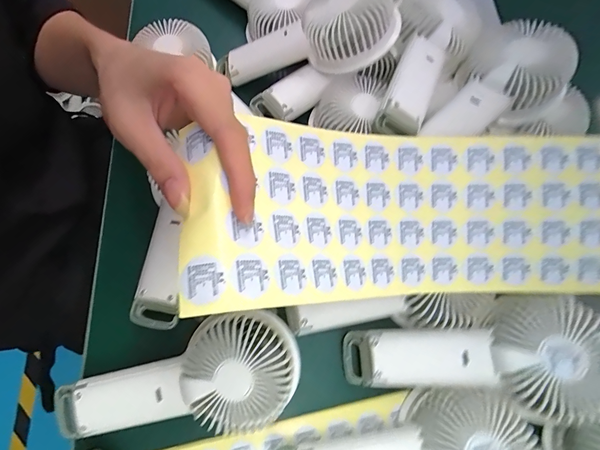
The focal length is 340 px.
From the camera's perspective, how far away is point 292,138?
0.214 m

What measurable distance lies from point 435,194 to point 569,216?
91 mm

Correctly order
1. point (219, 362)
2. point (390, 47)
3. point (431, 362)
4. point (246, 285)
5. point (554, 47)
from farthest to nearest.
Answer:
point (390, 47), point (554, 47), point (431, 362), point (219, 362), point (246, 285)

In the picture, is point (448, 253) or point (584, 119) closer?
point (448, 253)

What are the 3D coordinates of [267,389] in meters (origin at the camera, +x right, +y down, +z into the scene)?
(-0.023, 0.114, 0.235)

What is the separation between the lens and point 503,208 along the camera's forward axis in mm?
259

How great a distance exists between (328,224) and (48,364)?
39.5cm

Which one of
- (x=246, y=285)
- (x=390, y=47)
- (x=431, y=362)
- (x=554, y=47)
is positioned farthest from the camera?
(x=390, y=47)

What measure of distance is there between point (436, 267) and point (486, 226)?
0.152 feet

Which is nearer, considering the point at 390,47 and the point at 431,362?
the point at 431,362

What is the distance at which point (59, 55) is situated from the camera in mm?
284

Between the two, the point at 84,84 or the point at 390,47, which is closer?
the point at 84,84

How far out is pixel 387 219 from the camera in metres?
0.244

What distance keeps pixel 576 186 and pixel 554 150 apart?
0.029 meters

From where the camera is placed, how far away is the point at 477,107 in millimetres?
318

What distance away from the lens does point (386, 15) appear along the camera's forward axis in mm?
310

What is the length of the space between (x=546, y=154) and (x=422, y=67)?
13.3 cm

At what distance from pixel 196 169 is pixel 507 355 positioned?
0.242m

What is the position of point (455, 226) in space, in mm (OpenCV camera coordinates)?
(109, 1, 256)

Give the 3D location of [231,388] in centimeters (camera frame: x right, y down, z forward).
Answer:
(-4.9, 11.4, 23.5)

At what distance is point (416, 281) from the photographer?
9.85 inches

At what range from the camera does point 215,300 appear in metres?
0.163

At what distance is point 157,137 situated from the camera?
7.44 inches
